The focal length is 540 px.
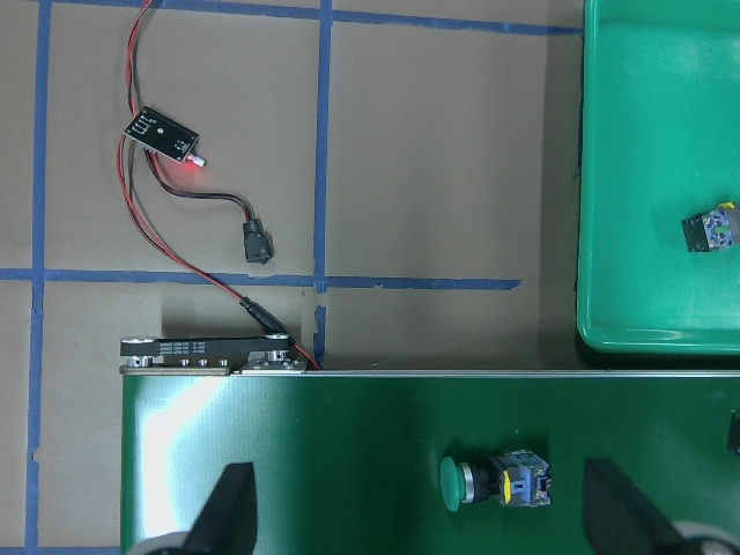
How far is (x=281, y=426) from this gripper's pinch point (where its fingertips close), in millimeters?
264

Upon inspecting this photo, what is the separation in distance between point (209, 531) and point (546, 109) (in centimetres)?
48.5

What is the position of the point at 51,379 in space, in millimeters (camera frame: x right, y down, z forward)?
(-276, 86, 459)

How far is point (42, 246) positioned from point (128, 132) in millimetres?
125

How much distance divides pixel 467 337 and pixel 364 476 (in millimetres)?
159

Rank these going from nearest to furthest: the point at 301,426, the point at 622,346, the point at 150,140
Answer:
the point at 301,426 → the point at 150,140 → the point at 622,346

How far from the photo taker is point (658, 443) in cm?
43.1

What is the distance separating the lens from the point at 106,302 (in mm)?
463

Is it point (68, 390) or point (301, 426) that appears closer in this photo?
point (301, 426)

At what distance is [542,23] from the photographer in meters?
0.50

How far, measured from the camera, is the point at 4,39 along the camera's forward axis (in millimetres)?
455

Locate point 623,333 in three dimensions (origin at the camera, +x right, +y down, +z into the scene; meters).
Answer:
(0.232, 0.050, 0.496)

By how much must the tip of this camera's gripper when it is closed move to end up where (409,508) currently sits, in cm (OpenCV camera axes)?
(1.6, 11.8, 25.2)

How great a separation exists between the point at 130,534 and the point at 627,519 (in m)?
0.39

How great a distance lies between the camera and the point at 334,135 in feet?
1.58

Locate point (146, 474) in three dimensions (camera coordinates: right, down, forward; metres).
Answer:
(-0.168, 0.144, 0.397)

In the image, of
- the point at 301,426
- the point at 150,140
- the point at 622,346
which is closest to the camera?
the point at 301,426

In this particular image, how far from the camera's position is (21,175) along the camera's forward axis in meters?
0.46

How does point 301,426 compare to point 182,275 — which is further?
point 182,275

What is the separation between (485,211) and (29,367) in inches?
16.62

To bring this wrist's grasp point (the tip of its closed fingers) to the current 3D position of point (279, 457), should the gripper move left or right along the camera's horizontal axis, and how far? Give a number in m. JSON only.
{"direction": "left", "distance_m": 0.083}

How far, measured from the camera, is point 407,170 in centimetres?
48.9

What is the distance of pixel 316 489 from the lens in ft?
1.33

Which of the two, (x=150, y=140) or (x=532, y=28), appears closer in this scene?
(x=150, y=140)

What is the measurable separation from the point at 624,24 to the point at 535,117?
0.12m

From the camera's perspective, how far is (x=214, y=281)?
471 mm

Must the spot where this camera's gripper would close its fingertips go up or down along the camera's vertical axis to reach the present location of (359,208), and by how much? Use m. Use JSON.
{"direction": "up", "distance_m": 0.122}
